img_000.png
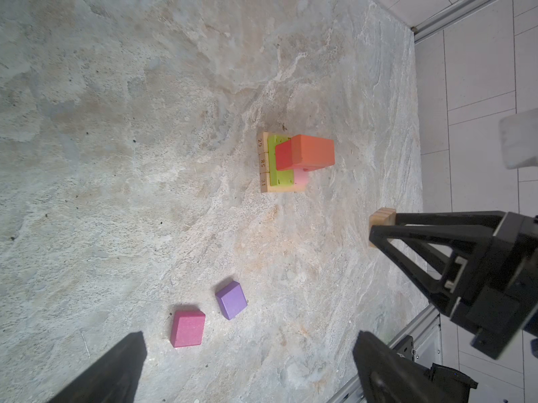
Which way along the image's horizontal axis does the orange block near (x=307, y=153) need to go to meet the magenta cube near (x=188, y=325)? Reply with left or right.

left

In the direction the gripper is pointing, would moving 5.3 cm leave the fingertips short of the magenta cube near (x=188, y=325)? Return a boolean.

true

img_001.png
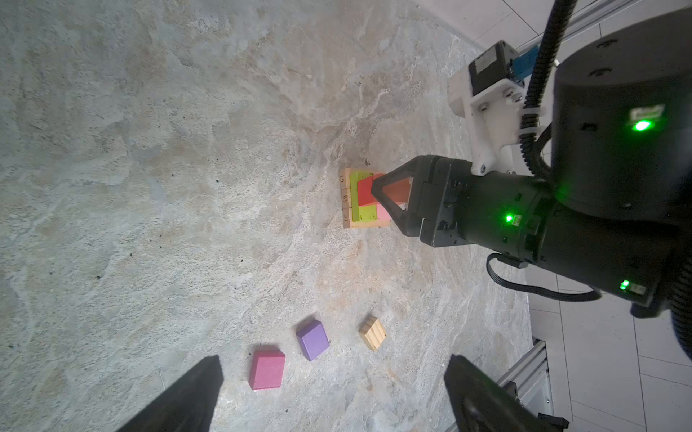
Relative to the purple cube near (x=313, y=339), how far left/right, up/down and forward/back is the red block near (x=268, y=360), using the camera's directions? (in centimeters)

4.4 cm left, 0.7 cm down, 3.1 cm back

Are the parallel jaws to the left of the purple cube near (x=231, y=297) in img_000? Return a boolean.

false

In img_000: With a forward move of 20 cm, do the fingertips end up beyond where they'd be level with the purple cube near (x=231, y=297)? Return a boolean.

true

